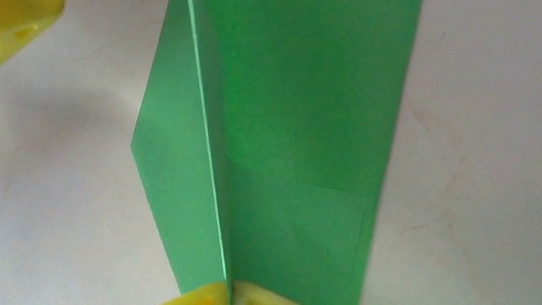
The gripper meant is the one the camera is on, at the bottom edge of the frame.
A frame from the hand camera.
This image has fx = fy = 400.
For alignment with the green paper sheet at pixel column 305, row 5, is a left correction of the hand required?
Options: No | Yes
No
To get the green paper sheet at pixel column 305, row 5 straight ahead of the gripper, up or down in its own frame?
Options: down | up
up
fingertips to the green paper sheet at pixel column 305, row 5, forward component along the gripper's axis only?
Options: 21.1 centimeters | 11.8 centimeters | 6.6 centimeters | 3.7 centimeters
6.6 centimeters
